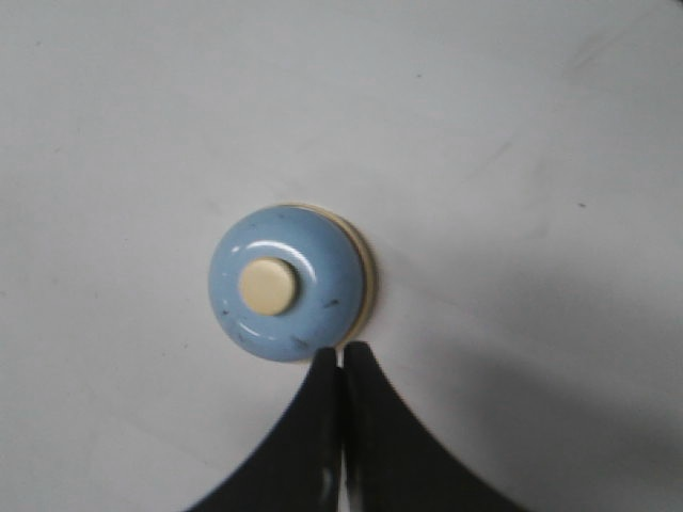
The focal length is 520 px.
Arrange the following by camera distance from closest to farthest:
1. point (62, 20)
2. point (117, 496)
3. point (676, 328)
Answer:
point (676, 328) < point (117, 496) < point (62, 20)

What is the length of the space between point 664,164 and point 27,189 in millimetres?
272

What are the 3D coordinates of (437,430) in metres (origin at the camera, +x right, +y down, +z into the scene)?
(0.040, 0.075, 0.211)

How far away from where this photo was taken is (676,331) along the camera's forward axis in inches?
7.87

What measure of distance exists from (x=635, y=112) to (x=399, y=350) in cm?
13.2

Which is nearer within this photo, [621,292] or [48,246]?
[621,292]

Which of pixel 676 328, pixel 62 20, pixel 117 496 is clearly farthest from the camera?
pixel 62 20

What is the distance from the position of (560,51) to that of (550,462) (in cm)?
16.2

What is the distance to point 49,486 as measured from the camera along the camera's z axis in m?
0.233

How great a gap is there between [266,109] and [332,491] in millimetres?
190

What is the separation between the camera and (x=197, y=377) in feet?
0.744

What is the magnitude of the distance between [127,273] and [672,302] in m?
0.223

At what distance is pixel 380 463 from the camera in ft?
0.233

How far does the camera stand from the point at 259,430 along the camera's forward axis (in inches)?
8.72

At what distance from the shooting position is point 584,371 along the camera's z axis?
8.03 inches

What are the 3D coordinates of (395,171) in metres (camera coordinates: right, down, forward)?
(0.024, -0.030, 0.220)

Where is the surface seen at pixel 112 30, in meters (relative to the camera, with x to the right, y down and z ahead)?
(-0.105, -0.099, 0.246)

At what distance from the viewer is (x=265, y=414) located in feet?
0.727

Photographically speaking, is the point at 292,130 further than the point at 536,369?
Yes

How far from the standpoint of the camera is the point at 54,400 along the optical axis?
0.773 feet

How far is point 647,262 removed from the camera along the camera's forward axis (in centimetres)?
20.3

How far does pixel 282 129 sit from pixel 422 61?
6.6 cm
